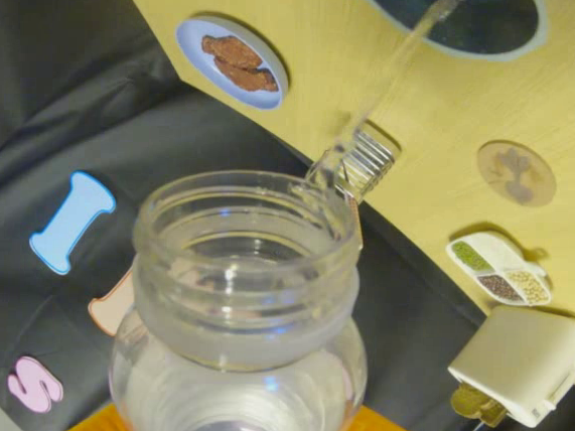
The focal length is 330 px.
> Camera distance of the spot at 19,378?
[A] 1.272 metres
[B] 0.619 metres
[B]
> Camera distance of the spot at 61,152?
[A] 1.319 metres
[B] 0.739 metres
[B]
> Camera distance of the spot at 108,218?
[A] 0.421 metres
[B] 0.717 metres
[B]
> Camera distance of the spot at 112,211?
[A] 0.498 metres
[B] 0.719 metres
[B]
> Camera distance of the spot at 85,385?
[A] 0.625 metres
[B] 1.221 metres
[A]
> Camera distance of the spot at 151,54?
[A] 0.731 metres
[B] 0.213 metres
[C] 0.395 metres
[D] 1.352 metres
[A]
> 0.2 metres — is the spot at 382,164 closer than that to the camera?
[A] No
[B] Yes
[A]
